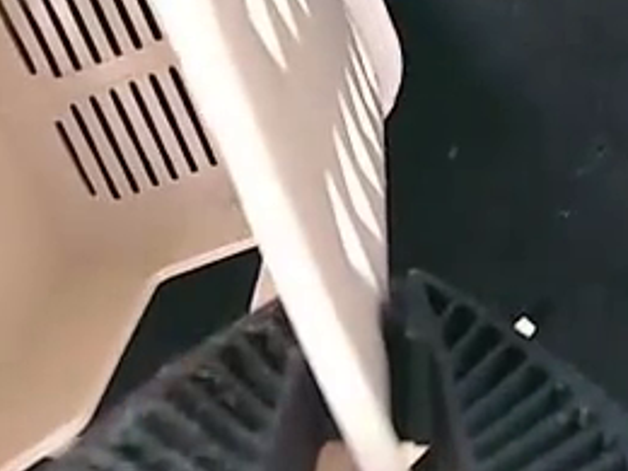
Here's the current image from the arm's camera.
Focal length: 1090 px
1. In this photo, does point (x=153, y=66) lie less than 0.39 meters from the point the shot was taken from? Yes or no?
yes
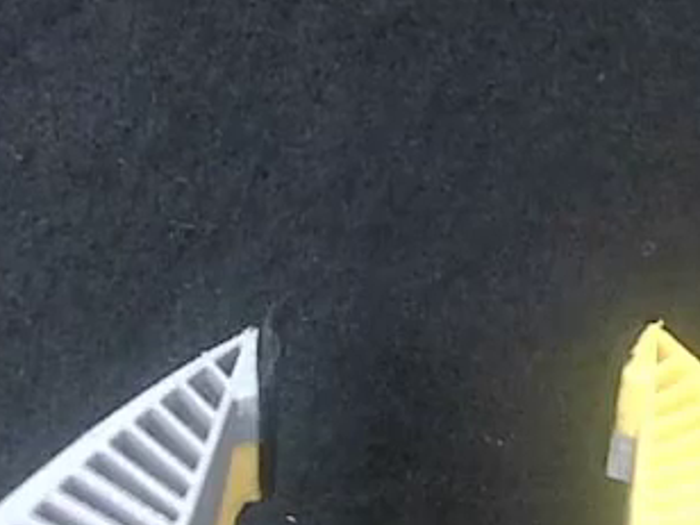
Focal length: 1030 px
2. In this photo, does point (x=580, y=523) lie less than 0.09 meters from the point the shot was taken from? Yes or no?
no
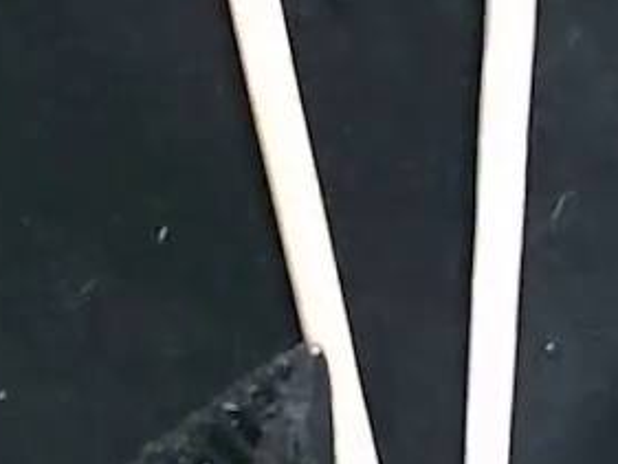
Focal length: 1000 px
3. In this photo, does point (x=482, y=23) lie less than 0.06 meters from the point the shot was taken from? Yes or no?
no
